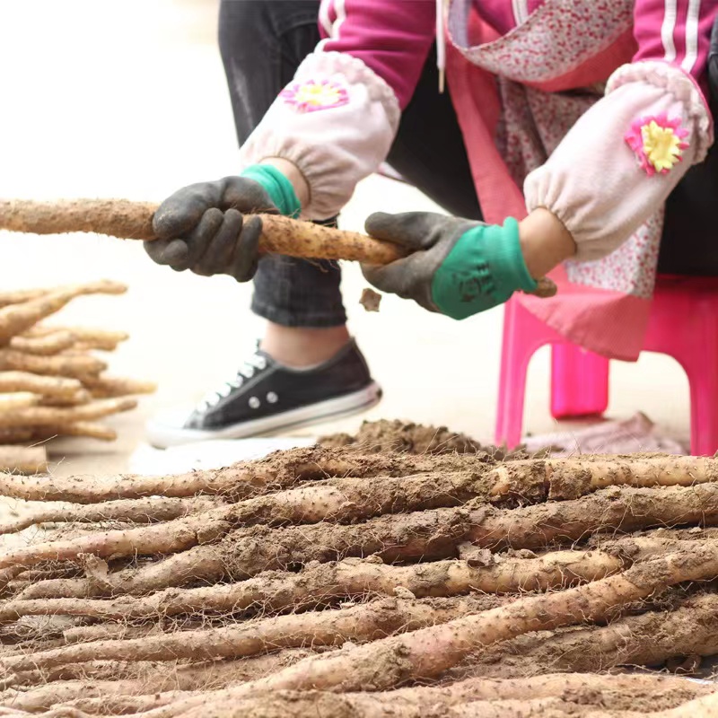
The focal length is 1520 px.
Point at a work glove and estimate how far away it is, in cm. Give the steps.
Position in the image: (450, 262)
Edges: (367, 232), (536, 284)
Size in the image = √((536 − 367)² + (284 − 232)²) = 177 px
Physical size ≈ 15.5 cm
Depth = focal length × physical size / size in the image = 1520 × 15.5 / 177 = 133.1 cm
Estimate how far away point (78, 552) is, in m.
1.10
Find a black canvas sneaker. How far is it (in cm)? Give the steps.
Position in the image: (272, 400)
Edges: (148, 433), (369, 373)
Size in the image = √((369 − 148)² + (433 − 373)²) = 229 px
Physical size ≈ 26.6 cm
Depth = focal length × physical size / size in the image = 1520 × 26.6 / 229 = 176.6 cm
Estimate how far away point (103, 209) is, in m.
1.19
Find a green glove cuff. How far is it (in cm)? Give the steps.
Position in the image: (481, 271)
Edges: (438, 309), (518, 237)
Size in the image = √((518 − 438)² + (309 − 237)²) = 108 px
Physical size ≈ 9.4 cm
Depth = focal length × physical size / size in the image = 1520 × 9.4 / 108 = 132.3 cm
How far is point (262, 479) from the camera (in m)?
1.15
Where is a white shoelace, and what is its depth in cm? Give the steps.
Position in the image: (234, 381)
Edges: (198, 410), (266, 357)
Size in the image = √((266 − 198)² + (410 − 357)²) = 86 px
Physical size ≈ 9.9 cm
Depth = focal length × physical size / size in the image = 1520 × 9.9 / 86 = 175.0 cm
